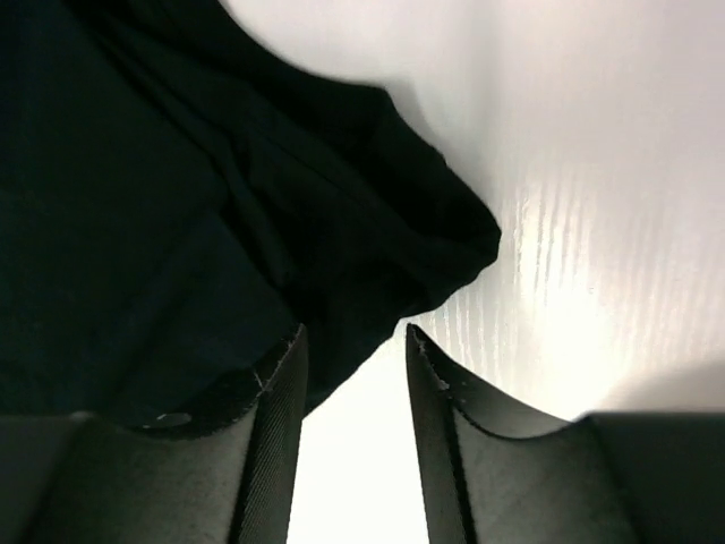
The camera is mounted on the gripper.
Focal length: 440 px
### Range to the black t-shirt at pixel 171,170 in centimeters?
around 18.0 centimetres

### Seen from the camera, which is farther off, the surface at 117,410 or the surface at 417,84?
the surface at 117,410

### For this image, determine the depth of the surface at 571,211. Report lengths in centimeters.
around 15.7 centimetres

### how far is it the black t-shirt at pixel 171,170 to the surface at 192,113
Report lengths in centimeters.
around 2.4 centimetres

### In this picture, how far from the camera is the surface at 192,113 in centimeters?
around 17.3 centimetres

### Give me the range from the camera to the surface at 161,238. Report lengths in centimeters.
around 19.1 centimetres

